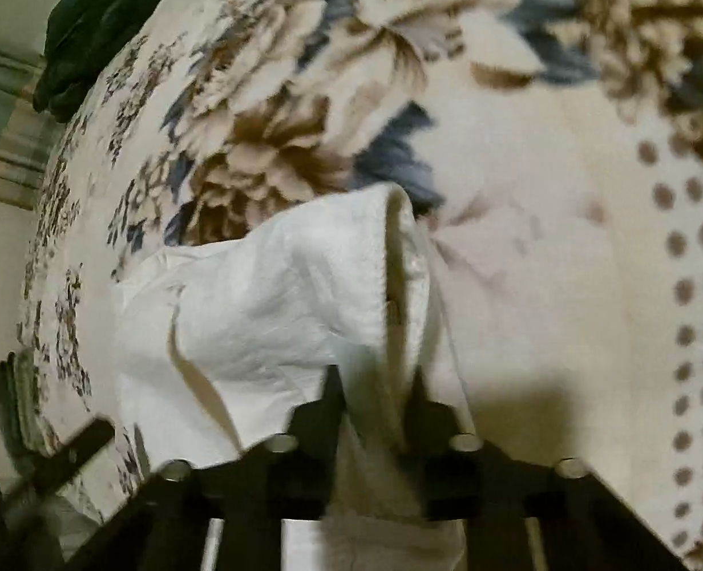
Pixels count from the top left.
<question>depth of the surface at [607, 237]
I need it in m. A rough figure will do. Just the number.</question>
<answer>0.12</answer>
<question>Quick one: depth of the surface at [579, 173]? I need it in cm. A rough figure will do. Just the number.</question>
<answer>13</answer>
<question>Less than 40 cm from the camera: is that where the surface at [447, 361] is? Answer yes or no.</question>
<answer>yes</answer>
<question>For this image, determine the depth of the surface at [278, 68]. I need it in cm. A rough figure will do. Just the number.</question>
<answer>25</answer>
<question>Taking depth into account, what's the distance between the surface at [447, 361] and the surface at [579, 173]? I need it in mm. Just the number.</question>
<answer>107</answer>
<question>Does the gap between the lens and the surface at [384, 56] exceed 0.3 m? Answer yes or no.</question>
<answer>no</answer>
